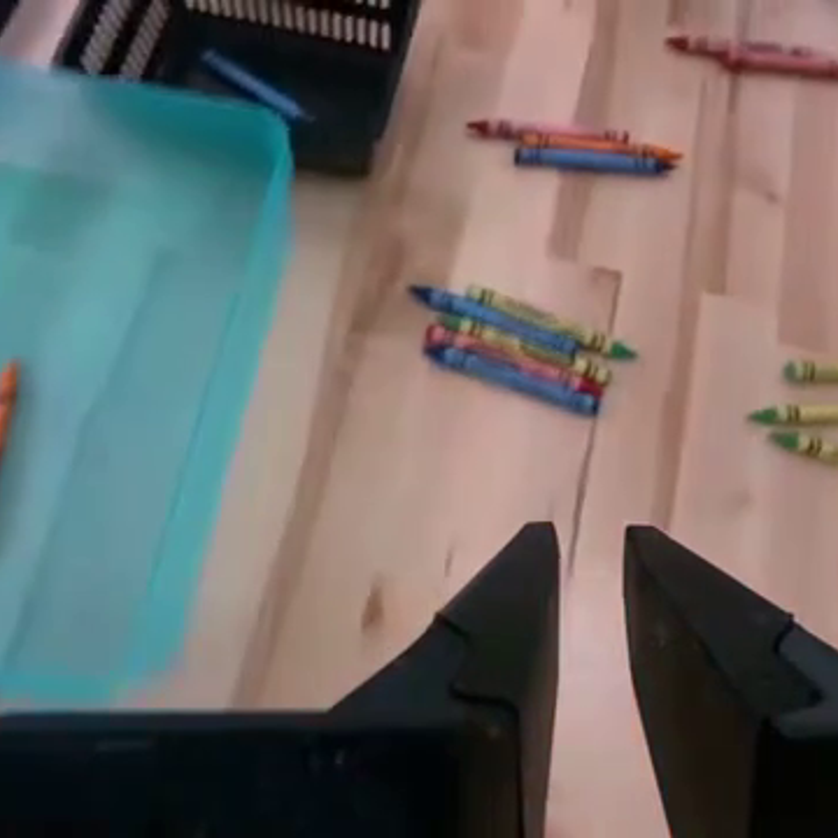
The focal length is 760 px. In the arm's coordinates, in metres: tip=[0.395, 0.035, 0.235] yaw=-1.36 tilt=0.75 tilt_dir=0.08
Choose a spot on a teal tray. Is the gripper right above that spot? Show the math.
Teal tray: pixel (31, 212)
Spot straight below the gripper: (488, 679)
Offset right in the picture ≈ -0.232 m
Offset up in the picture ≈ 0.218 m
Picture right, in the arm's axes = (cos(yaw), sin(yaw)) = (cos(-1.36), sin(-1.36)) = (0.209, -0.978)
Picture up, in the arm's axes = (-sin(yaw), cos(yaw)) = (0.978, 0.209)
Move = offset right × picture right + offset up × picture up = -0.232 × (0.209, -0.978) + 0.218 × (0.978, 0.209) = (0.165, 0.272) m
New position = tip + move = (0.395, 0.035) + (0.165, 0.272) = (0.560, 0.307) m
Length of the move = √(0.165² + 0.272²) = 0.318 m
Lined up (within 0.02 m)? 0.318 ≥ 0.02, so no
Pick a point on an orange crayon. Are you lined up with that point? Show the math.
Orange crayon: pixel (3, 399)
Spot straight below the gripper: (488, 679)
Offset right in the picture ≈ -0.221 m
Offset up in the picture ≈ 0.117 m
Picture right, in the arm's axes = (cos(yaw), sin(yaw)) = (cos(-1.36), sin(-1.36)) = (0.209, -0.978)
Picture up, in the arm's axes = (-sin(yaw), cos(yaw)) = (0.978, 0.209)
Move = offset right × picture right + offset up × picture up = -0.221 × (0.209, -0.978) + 0.117 × (0.978, 0.209) = (0.068, 0.241) m
New position = tip + move = (0.395, 0.035) + (0.068, 0.241) = (0.463, 0.276) m
Length of the move = √(0.068² + 0.241²) = 0.250 m
Lined up (within 0.02 m)? 0.250 ≥ 0.02, so no
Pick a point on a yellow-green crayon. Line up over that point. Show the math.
Yellow-green crayon: pixel (801, 443)
Spot straight below the gripper: (488, 679)
Offset right in the picture ≈ 0.156 m
Offset up in the picture ≈ 0.112 m
Picture right, in the arm's axes = (cos(yaw), sin(yaw)) = (cos(-1.36), sin(-1.36)) = (0.209, -0.978)
Picture up, in the arm's axes = (-sin(yaw), cos(yaw)) = (0.978, 0.209)
Move = offset right × picture right + offset up × picture up = 0.156 × (0.209, -0.978) + 0.112 × (0.978, 0.209) = (0.142, -0.129) m
New position = tip + move = (0.395, 0.035) + (0.142, -0.129) = (0.537, -0.094) m
Length of the move = √(0.142² + (-0.129)²) = 0.192 m
Lined up already (within 0.02 m)? 0.192 ≥ 0.02, so no
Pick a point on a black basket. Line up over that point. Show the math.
Black basket: pixel (320, 45)
Spot straight below the gripper: (488, 679)
Offset right in the picture ≈ -0.101 m
Offset up in the picture ≈ 0.339 m
Picture right, in the arm's axes = (cos(yaw), sin(yaw)) = (cos(-1.36), sin(-1.36)) = (0.209, -0.978)
Picture up, in the arm's axes = (-sin(yaw), cos(yaw)) = (0.978, 0.209)
Move = offset right × picture right + offset up × picture up = -0.101 × (0.209, -0.978) + 0.339 × (0.978, 0.209) = (0.310, 0.170) m
New position = tip + move = (0.395, 0.035) + (0.310, 0.170) = (0.705, 0.205) m
Length of the move = √(0.310² + 0.170²) = 0.354 m
Lined up already (within 0.02 m)? 0.354 ≥ 0.02, so no
